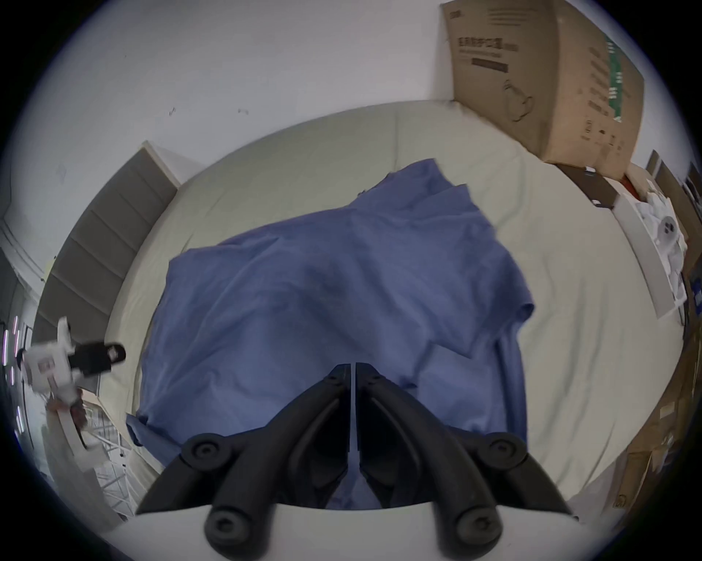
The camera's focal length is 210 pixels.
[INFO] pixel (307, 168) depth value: 16.8 inches.
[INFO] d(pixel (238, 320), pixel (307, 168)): 14.4 inches.
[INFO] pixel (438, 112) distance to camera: 19.9 inches.
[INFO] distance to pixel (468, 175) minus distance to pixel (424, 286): 3.6 inches.
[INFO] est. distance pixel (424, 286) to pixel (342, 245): 4.5 inches.
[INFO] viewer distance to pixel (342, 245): 10.3 inches.
